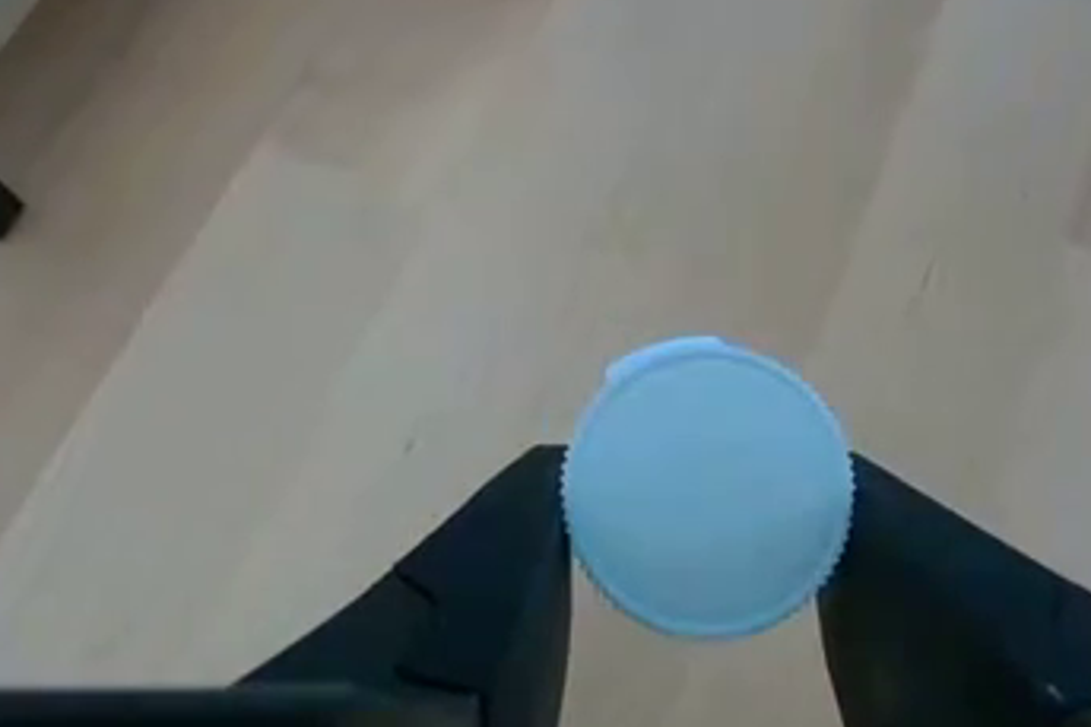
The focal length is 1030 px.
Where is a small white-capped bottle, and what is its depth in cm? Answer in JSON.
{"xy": [708, 487], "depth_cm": 9.1}
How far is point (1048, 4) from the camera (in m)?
0.268
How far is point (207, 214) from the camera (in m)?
0.240
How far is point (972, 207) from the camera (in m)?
0.246
